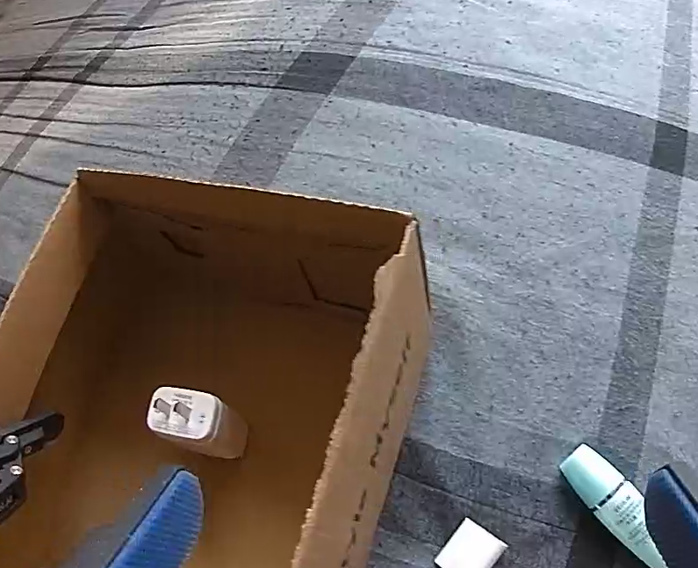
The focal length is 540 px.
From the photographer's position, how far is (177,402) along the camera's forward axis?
28.1 cm

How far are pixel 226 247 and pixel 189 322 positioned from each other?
0.076 meters

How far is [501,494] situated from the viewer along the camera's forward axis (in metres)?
0.274

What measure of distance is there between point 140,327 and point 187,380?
0.059 meters

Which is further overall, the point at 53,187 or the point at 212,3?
the point at 212,3

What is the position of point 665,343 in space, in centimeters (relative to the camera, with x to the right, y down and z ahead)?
(19.5, 3.6, 29.3)

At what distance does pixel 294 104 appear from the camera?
444 millimetres

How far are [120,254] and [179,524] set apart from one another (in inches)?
10.84

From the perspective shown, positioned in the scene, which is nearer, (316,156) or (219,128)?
(316,156)

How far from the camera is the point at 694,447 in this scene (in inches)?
10.15

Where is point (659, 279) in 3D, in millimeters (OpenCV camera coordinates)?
(203, -5, 314)

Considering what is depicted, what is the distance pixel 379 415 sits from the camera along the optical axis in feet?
0.765

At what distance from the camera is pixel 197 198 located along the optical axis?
27.4 centimetres

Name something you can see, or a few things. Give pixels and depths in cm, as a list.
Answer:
- mint tube (613, 507): 23.9 cm
- open cardboard box (369, 404): 21.2 cm
- small white charger (468, 553): 24.4 cm
- grey plaid cover (526, 98): 40.6 cm

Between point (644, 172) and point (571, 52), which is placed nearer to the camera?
point (644, 172)

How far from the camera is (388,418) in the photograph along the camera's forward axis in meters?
0.248

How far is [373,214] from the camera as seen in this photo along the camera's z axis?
237mm

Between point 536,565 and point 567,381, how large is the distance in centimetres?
10.9
